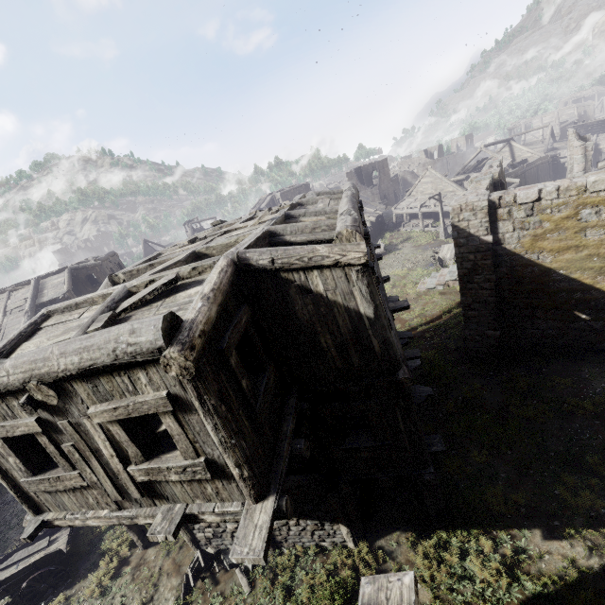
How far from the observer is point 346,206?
7035 mm

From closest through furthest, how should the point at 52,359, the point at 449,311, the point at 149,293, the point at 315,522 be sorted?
the point at 52,359, the point at 149,293, the point at 315,522, the point at 449,311

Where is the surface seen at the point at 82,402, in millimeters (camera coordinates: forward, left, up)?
(4254, 3091, -1402)

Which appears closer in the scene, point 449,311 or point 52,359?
point 52,359

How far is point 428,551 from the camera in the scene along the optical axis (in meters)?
7.22

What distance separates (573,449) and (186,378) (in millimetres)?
11158

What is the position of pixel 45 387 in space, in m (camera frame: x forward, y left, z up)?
(4.11, 3.49, -1.15)

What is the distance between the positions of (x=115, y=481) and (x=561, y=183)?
14.3 metres

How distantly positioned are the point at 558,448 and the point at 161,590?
12.4 metres

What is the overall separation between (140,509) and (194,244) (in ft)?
23.7

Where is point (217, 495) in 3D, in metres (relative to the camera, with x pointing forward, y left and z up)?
(4.59, 1.28, -2.93)

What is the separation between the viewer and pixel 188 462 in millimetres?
4258

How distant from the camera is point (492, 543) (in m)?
7.04

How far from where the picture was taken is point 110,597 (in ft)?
29.6

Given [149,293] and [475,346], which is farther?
[475,346]

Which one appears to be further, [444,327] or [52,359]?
[444,327]

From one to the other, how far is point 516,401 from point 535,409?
24.2 inches

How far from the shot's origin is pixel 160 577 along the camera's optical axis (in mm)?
9094

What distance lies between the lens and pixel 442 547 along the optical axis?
290 inches

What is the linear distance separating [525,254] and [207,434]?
12599mm

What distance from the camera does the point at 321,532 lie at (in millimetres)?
8078

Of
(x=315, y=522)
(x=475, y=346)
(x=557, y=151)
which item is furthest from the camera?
(x=557, y=151)

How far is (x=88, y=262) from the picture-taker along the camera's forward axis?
1026 inches
